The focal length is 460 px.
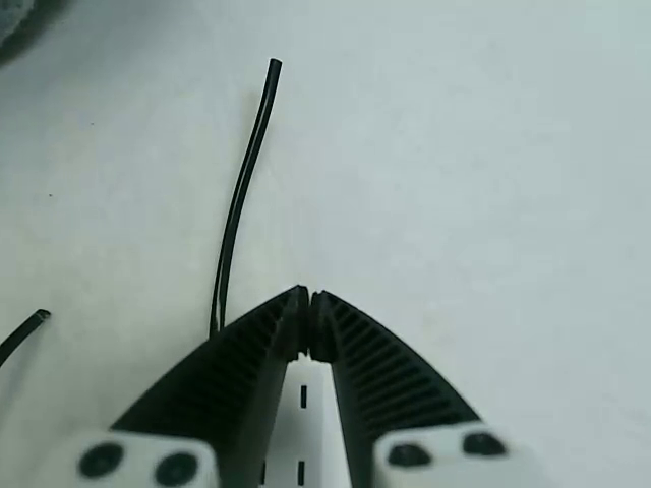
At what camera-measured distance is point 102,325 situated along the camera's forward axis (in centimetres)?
18.1

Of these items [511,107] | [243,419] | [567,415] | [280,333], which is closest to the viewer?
[243,419]

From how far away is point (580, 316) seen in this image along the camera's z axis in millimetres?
173

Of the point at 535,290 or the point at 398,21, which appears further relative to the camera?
the point at 398,21

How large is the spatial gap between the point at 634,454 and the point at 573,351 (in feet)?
0.124

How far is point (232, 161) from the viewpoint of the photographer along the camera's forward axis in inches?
7.92

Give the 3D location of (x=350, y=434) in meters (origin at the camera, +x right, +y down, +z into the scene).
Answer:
(0.006, 0.040, 0.095)

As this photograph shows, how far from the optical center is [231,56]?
223 mm

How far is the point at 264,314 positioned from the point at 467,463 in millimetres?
62

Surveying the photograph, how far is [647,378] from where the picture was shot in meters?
0.164

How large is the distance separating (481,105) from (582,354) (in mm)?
110

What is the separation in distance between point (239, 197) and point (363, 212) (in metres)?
0.052

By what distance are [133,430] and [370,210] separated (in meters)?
0.127

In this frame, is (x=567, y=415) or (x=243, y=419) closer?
(x=243, y=419)

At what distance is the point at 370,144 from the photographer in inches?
7.83

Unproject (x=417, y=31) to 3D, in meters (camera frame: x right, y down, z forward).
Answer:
(0.046, -0.099, 0.221)

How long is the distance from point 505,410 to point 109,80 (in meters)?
0.225

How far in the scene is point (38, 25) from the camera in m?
0.241

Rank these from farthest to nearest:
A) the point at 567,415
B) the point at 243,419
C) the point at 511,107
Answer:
the point at 511,107
the point at 567,415
the point at 243,419

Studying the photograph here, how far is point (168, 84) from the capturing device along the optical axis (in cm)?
22.0

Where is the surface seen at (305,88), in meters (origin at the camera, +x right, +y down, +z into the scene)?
(-0.007, -0.068, 0.212)

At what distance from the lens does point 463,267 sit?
18.0 centimetres

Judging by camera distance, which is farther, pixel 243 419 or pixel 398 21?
pixel 398 21
